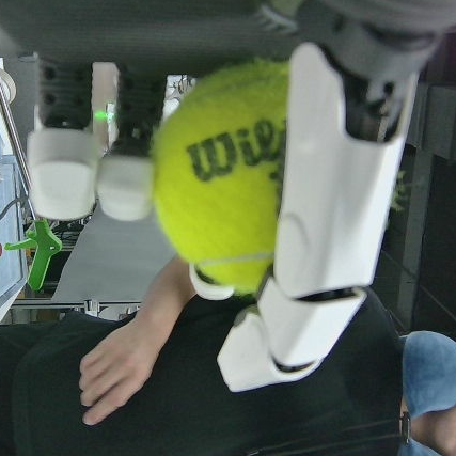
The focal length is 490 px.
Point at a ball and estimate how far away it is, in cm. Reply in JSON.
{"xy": [220, 146], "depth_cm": 10.8}
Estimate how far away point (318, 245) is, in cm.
8.7
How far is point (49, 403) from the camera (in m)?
0.900
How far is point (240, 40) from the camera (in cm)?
9.6
